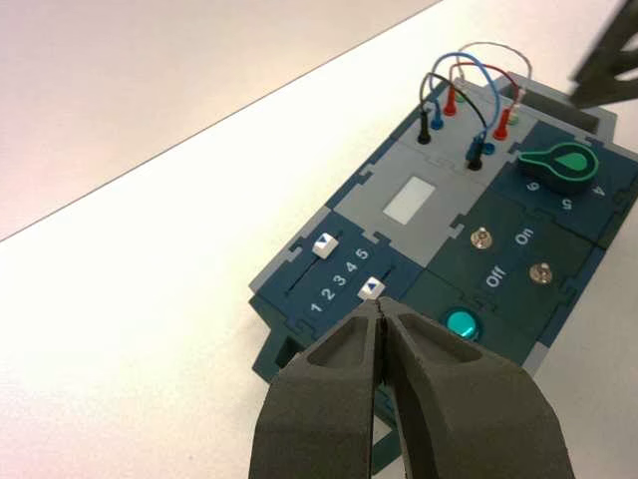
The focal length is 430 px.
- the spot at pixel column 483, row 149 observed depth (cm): 39
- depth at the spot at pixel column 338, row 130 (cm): 55
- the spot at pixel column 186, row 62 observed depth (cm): 51
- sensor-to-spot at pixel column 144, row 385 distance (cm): 42
